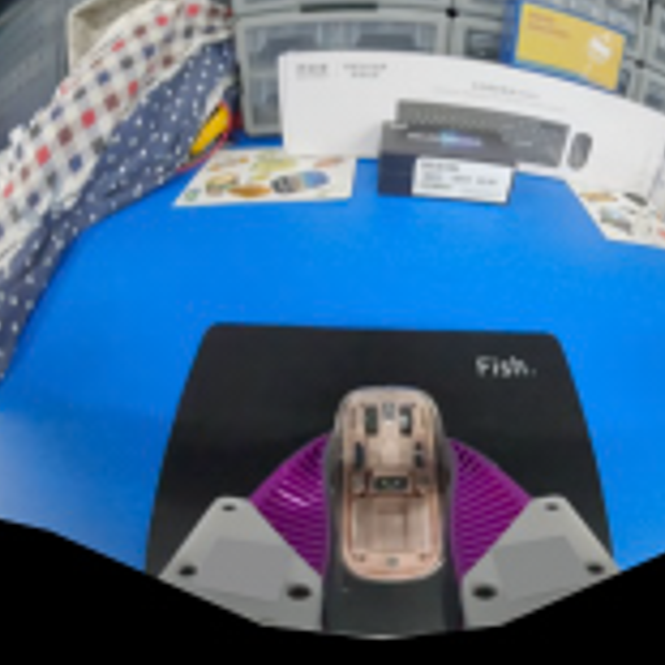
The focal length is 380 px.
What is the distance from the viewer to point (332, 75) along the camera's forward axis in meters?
0.364

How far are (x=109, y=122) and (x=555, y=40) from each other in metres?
0.541

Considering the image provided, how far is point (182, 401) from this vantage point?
0.763 ft

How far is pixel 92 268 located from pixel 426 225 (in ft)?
1.180

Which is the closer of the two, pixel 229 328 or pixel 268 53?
pixel 229 328

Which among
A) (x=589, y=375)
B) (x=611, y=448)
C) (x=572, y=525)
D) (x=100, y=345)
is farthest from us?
(x=100, y=345)

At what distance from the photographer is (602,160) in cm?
36.7

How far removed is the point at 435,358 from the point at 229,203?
28.8 centimetres

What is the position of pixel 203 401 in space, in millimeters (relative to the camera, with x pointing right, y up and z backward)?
(-84, -45, -232)

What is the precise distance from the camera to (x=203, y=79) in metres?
0.398

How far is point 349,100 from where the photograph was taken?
387 mm

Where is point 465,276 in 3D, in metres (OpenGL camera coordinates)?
(0.110, 0.046, -0.297)

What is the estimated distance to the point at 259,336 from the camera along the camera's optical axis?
265 millimetres

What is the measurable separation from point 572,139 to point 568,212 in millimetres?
110

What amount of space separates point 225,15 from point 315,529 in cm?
64.6

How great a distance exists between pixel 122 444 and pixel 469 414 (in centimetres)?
22.8

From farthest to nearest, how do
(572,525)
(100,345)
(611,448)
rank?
(100,345)
(611,448)
(572,525)

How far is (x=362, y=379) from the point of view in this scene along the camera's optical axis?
9.33 inches

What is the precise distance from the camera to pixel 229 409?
228 mm

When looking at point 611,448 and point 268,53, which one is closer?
point 611,448

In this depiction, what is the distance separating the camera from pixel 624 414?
0.198m

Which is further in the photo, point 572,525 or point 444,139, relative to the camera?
point 444,139

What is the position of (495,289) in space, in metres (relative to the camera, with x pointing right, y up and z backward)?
(0.132, 0.034, -0.285)
